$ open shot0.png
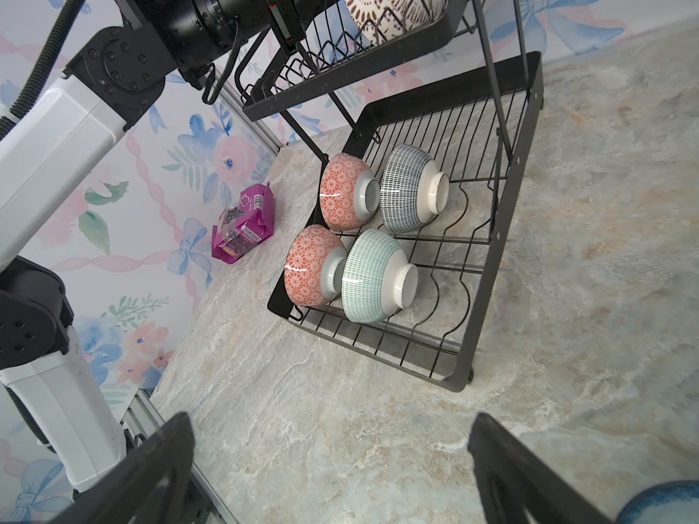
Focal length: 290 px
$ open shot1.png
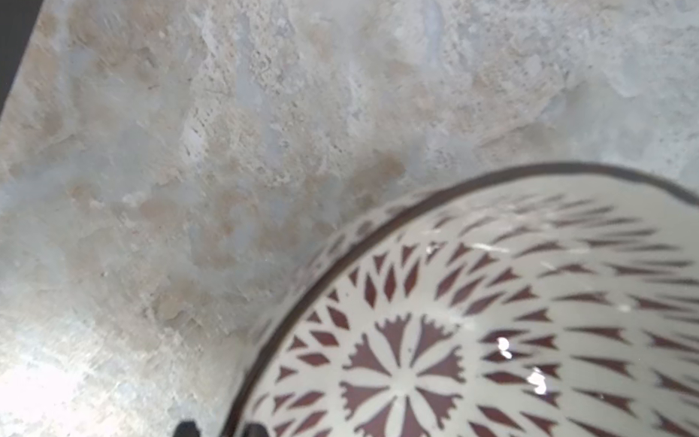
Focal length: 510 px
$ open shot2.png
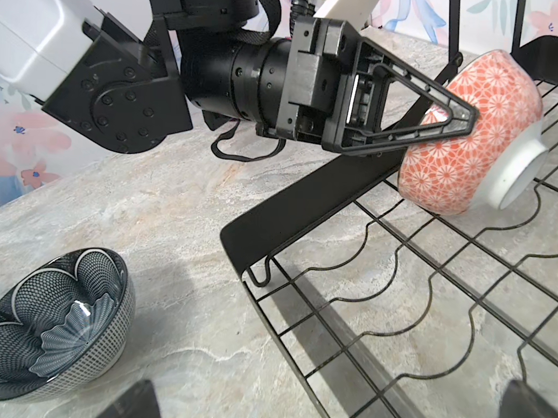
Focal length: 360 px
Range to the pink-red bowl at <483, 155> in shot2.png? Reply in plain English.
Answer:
It's 8.0 inches away.
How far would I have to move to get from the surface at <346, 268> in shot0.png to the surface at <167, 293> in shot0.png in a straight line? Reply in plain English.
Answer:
Looks like 23.2 inches.
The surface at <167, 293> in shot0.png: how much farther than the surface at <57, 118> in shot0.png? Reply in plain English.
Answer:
The surface at <167, 293> in shot0.png is 18.9 inches farther back.
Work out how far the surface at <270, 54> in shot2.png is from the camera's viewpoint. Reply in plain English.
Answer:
9.7 inches.
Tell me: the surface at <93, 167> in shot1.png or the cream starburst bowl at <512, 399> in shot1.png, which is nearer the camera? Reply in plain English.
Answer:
The surface at <93, 167> in shot1.png is the nearer one.
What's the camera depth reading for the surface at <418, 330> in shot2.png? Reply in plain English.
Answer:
About 10.0 inches from the camera.
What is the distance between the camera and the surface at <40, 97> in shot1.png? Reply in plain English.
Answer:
I'd estimate 4.3 inches.
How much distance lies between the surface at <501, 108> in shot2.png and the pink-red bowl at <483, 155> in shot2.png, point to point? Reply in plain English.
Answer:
Somewhere around 1.1 inches.
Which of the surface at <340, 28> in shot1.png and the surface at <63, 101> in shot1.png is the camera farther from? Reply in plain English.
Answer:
The surface at <340, 28> in shot1.png is further.
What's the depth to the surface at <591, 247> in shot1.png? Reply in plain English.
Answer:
I'd estimate 4.9 inches.
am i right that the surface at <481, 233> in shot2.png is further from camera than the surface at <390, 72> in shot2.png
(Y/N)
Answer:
Y
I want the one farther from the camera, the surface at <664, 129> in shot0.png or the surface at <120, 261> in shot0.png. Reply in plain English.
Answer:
It's the surface at <120, 261> in shot0.png.
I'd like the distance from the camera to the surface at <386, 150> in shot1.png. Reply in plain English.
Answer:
That's 5.8 inches.
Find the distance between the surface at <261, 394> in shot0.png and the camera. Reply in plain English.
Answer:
The depth is 18.5 inches.
